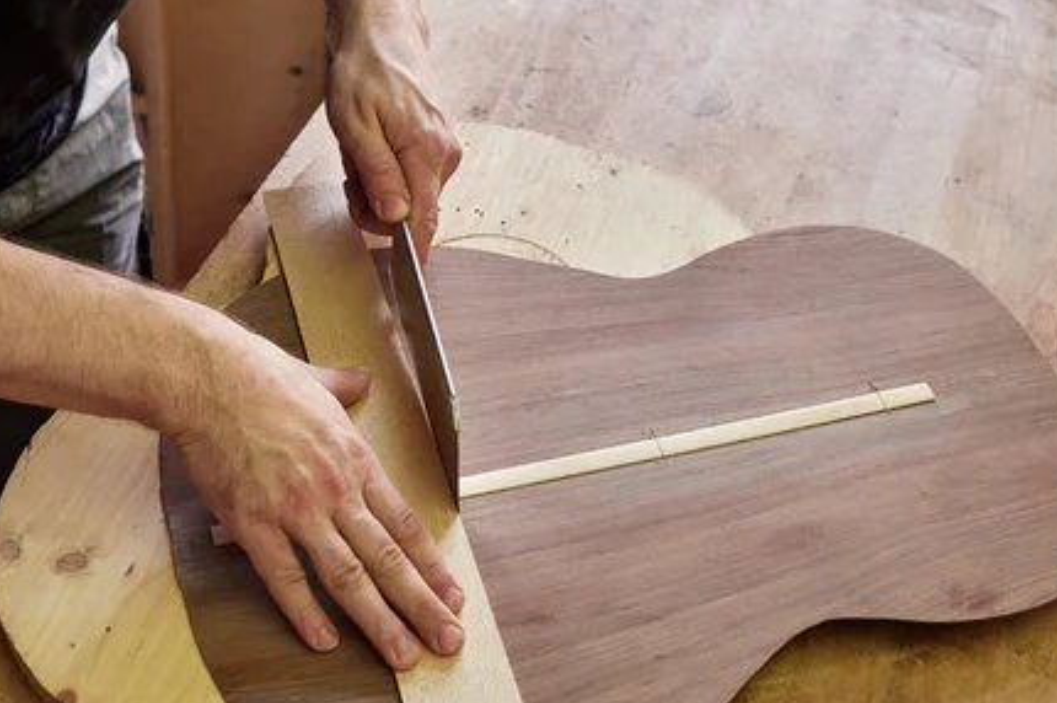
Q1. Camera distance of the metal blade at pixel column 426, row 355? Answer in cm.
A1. 97 cm

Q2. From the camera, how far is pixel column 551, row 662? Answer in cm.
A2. 90 cm

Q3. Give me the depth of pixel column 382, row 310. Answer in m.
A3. 1.04 m

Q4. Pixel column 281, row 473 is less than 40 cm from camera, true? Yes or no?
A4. No

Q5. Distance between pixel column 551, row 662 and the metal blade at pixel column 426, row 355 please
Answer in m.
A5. 0.17 m

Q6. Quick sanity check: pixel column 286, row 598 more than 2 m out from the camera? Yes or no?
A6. No

